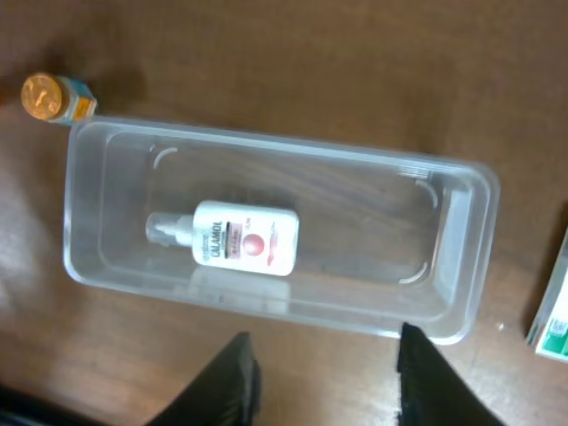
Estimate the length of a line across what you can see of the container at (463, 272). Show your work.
Actual span ≈ 32.9 cm
Opposite edges: (64, 197), (488, 258)
Apparent span = √((488 - 64)² + (258 - 197)²) = 428 px
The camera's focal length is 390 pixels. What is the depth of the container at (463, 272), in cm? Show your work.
Depth = focal length × actual span / apparent span = 390 × 32.9 / 428 = 30.0 cm
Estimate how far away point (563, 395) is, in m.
0.374
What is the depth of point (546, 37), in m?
0.344
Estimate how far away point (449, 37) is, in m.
0.353
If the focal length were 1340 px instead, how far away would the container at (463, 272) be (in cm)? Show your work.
Depth = focal length × actual span / apparent span = 1340 × 32.9 / 428 = 103.0 cm
